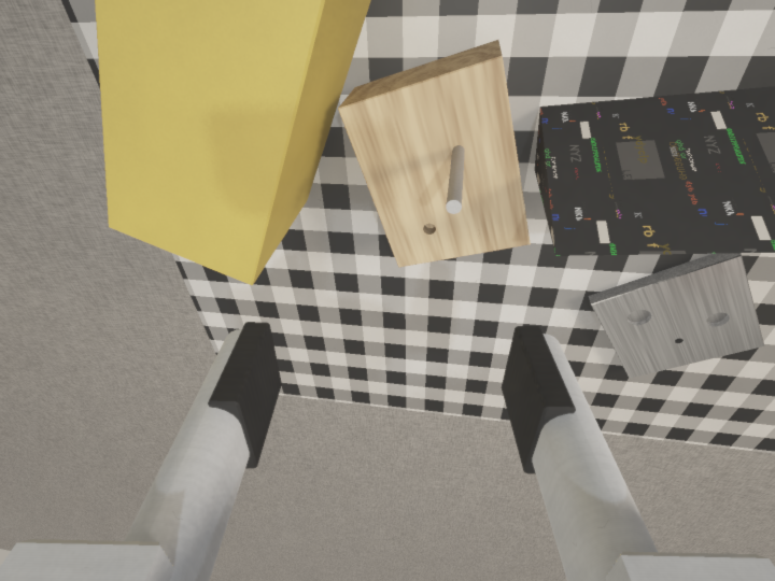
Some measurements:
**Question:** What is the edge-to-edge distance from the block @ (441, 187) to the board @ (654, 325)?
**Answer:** 0.07 m

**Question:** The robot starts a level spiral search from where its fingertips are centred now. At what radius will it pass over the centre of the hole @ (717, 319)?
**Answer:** 0.19 m

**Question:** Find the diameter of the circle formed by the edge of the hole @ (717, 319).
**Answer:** 0.01 m

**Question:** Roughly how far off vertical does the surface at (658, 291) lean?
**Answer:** 90°

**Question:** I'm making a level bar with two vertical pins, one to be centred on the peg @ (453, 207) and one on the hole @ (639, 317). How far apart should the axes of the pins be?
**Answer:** 0.16 m

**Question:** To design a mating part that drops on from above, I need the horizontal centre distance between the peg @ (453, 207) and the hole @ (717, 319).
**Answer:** 0.19 m

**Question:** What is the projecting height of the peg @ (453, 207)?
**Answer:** 0.05 m

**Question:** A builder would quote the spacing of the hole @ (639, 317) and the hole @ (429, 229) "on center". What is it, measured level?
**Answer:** 0.14 m

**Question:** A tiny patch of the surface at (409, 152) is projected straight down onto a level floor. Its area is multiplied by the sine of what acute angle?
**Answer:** 90°

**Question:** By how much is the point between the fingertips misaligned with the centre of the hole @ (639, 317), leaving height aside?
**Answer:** 0.15 m

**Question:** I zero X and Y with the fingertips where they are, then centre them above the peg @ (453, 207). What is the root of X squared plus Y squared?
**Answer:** 0.03 m

